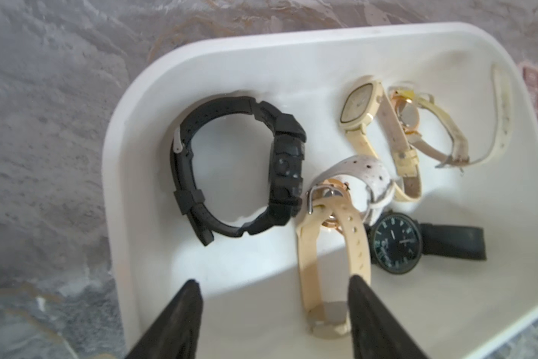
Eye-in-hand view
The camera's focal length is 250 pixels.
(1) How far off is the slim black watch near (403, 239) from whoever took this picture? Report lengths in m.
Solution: About 0.180 meters.
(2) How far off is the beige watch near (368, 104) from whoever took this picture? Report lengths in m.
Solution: About 0.166 meters.
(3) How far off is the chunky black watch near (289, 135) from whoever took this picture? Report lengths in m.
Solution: About 0.130 meters.
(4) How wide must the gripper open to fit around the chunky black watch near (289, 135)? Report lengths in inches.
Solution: The chunky black watch near (289, 135): about 2.8 inches.
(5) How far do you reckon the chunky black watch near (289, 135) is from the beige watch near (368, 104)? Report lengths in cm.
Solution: Roughly 6.7 centimeters in a straight line.
